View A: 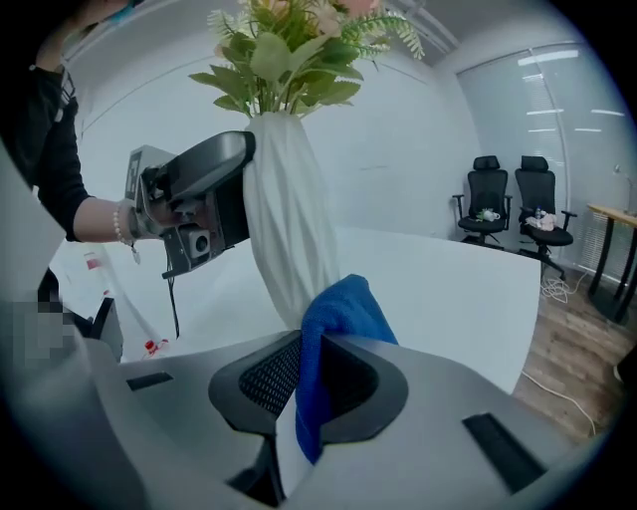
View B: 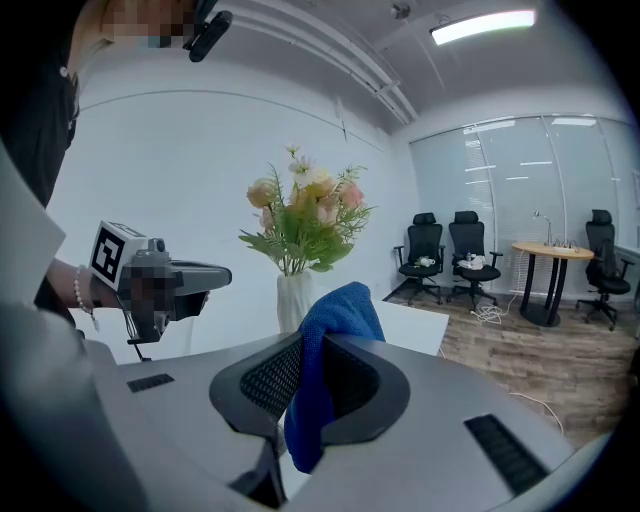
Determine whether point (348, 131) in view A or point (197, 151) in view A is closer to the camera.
point (197, 151) in view A
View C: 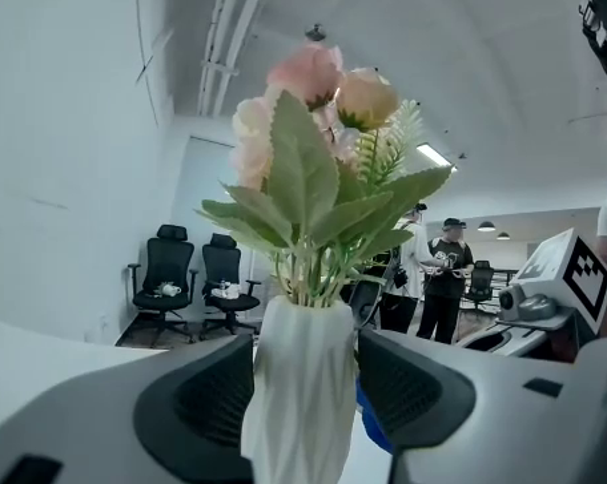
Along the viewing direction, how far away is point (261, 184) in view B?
6.2 inches
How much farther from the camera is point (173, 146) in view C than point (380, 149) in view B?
11.7 inches
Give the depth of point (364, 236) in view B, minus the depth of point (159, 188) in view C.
-18.8 inches
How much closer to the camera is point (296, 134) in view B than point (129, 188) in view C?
12.4 inches
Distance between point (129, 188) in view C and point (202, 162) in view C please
46.5 inches
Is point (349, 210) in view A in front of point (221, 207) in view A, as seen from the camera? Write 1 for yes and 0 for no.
0
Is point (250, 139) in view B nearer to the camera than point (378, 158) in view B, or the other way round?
point (250, 139) in view B
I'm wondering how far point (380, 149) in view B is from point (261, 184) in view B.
96.5 inches
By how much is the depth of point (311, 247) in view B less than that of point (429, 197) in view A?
40.3 inches
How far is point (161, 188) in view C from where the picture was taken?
82.0 inches
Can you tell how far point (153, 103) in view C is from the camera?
52.4 inches
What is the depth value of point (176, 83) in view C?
68.1 inches
